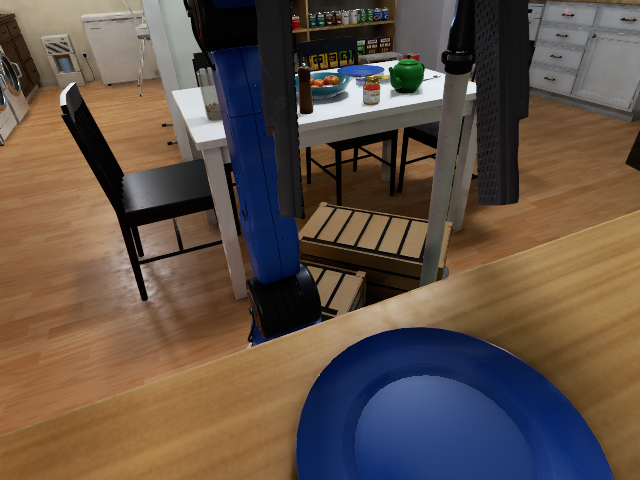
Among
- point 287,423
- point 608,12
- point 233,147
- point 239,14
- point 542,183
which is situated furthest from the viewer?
point 608,12

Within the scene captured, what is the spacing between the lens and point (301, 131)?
1.432 metres

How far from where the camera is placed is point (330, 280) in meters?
1.232

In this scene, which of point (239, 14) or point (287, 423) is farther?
point (239, 14)

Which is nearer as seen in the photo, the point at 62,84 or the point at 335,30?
the point at 335,30

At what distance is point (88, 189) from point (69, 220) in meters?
0.431

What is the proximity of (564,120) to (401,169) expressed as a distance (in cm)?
212.3

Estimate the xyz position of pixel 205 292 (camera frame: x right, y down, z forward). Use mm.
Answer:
(-534, 245, 1802)

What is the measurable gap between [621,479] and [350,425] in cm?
18.6

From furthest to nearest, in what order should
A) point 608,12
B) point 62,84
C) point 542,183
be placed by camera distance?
1. point 62,84
2. point 608,12
3. point 542,183

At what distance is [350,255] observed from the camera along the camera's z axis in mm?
1273

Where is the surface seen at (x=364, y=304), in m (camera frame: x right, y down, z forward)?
(0.151, 0.220, 1.316)

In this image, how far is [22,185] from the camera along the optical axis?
2849 millimetres

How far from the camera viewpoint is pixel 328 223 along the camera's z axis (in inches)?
55.01

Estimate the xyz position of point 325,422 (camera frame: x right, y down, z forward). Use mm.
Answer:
(4, 138, 292)

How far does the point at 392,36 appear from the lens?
4.013 meters

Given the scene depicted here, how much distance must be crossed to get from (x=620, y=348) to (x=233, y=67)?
2.075 ft

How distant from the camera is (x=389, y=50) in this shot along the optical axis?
4.071 m

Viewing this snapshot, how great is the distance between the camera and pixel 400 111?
155.8cm

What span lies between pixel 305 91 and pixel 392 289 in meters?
0.802

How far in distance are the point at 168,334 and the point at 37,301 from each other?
0.724 meters

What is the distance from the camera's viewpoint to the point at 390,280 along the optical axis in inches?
49.92

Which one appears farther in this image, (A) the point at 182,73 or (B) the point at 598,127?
(B) the point at 598,127
